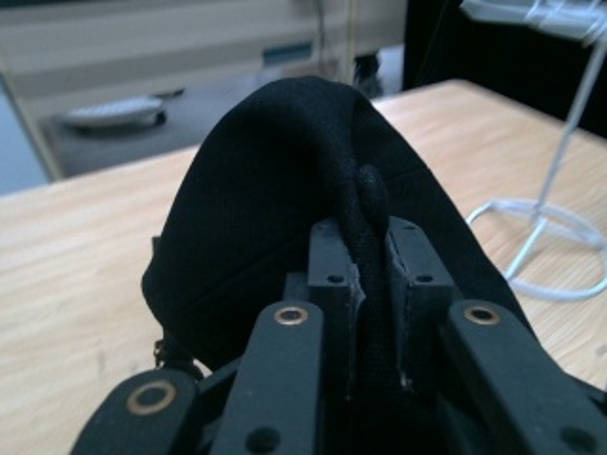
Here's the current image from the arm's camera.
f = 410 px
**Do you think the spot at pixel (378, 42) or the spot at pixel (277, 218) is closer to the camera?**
the spot at pixel (277, 218)

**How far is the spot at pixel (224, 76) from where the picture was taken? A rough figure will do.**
158 cm

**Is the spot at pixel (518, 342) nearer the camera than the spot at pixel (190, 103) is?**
yes

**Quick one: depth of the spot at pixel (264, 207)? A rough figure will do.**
12 cm

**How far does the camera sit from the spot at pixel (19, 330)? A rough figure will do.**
33 cm

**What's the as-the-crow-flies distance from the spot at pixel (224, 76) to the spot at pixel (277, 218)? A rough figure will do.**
159 cm

